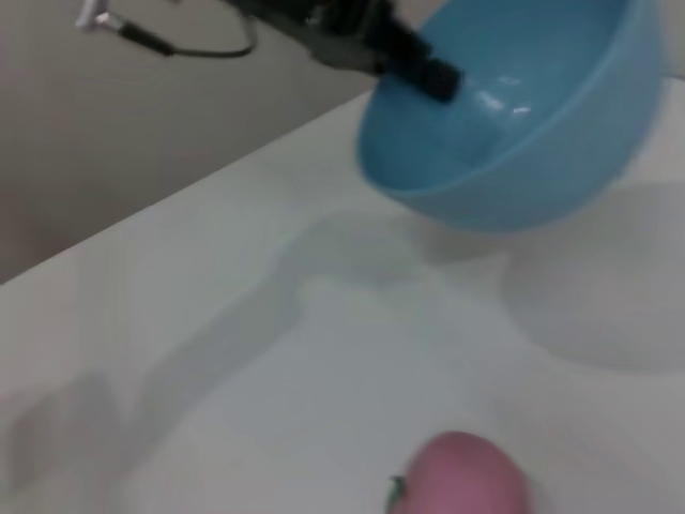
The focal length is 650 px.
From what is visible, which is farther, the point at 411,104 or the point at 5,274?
the point at 5,274

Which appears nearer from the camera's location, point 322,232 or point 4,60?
point 322,232

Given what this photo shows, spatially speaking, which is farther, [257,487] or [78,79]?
[78,79]

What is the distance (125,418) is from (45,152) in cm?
84.8

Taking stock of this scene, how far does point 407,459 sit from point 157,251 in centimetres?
33.2

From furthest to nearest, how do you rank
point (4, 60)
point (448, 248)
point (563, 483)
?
point (4, 60) → point (448, 248) → point (563, 483)

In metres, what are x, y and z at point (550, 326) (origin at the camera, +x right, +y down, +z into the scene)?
(0.115, 0.039, 0.372)

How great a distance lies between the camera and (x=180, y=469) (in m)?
0.384

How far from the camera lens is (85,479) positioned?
40.4 centimetres

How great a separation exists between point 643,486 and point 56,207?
45.39 inches

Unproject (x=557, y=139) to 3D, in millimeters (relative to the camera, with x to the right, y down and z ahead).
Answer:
(82, -47, 259)

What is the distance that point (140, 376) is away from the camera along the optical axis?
460 millimetres

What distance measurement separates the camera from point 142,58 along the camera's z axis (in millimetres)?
1047

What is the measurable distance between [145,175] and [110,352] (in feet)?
2.446

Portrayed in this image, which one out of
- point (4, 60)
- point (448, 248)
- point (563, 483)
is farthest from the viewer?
point (4, 60)

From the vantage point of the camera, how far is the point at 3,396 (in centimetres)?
49.4

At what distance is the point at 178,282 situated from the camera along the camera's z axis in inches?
20.90

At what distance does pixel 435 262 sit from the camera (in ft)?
1.458

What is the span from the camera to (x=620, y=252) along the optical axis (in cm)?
39.8

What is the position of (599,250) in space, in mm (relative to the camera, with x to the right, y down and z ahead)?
(155, -5, 404)

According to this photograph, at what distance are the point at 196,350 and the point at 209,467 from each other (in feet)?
0.336

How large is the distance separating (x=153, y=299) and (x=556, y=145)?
0.367 m

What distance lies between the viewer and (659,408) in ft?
1.033
